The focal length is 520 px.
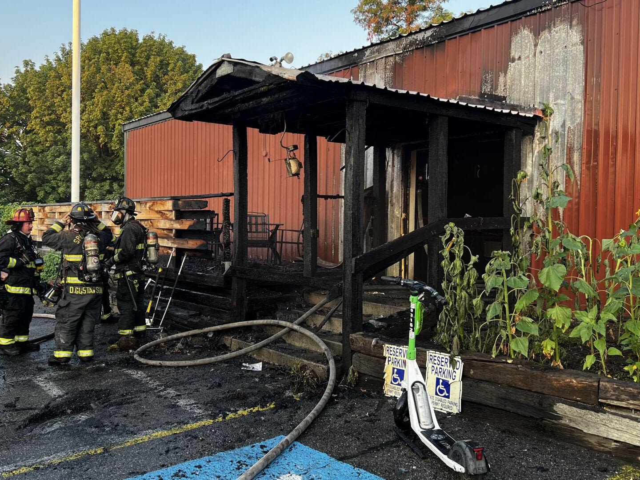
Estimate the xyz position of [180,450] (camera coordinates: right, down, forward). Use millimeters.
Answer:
(-1038, 1565, 3766)

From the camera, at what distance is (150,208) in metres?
8.80

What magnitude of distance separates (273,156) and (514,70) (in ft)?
17.2

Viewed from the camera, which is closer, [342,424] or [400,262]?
[342,424]

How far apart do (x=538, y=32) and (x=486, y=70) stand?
803mm

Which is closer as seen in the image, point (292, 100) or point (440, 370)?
point (440, 370)

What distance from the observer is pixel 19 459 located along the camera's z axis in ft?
11.8

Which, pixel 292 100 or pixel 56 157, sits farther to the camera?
pixel 56 157

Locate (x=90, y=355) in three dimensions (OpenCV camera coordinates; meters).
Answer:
(-2.86, 1.44, 6.25)

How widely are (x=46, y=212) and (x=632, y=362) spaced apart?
41.6 feet

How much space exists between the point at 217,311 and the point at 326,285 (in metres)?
2.31

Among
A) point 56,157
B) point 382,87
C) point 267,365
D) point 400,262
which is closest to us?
point 382,87

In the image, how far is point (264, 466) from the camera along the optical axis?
10.9 feet

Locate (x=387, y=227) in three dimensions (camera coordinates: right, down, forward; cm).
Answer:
(115, -21, 900)

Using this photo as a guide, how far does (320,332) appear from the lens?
6274mm

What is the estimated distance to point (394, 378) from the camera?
487cm

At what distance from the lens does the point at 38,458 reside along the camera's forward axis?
11.9 ft

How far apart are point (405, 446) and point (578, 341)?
230 centimetres

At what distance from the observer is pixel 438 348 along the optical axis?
4.89 m

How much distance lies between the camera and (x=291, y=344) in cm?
639

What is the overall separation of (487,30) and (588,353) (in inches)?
194

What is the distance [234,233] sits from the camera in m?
7.22

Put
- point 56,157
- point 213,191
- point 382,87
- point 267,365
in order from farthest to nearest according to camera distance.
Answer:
point 56,157, point 213,191, point 267,365, point 382,87
